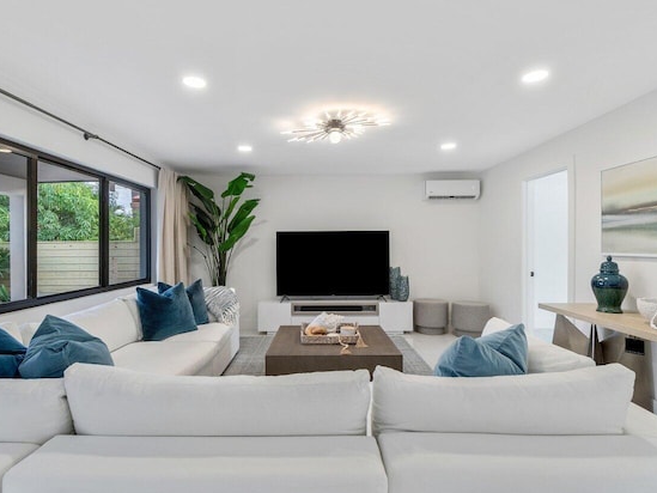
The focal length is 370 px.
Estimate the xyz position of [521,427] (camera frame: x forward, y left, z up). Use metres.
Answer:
(1.12, -0.61, -0.57)

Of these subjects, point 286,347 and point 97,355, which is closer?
point 97,355

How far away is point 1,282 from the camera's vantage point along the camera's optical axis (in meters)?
2.69

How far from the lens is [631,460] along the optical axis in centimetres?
98

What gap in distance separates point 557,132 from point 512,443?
3.24 meters

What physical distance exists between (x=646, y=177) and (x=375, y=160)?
8.89 feet

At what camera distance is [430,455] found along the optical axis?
1026mm

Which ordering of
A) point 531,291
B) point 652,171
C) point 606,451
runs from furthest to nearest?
point 531,291 → point 652,171 → point 606,451

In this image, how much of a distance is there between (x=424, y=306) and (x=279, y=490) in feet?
13.7

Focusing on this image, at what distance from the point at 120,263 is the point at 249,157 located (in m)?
1.85

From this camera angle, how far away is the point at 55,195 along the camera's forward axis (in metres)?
3.27

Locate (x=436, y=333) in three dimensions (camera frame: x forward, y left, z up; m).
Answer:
(4.93, -1.47, -1.18)

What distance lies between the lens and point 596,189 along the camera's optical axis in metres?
2.96

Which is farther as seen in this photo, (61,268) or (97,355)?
(61,268)

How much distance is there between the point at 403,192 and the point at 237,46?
3.74 metres

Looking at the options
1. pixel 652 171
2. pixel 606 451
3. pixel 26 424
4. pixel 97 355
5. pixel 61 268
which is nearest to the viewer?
pixel 606 451

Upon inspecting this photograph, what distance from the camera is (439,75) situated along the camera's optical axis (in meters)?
2.26

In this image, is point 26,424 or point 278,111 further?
point 278,111

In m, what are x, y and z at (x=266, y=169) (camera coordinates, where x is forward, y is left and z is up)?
(4.99, 0.82, 1.04)

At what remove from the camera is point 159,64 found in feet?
7.07

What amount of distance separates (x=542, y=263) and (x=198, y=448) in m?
4.95

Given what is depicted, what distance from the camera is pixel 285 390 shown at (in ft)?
3.88

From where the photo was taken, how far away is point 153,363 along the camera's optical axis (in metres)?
2.51
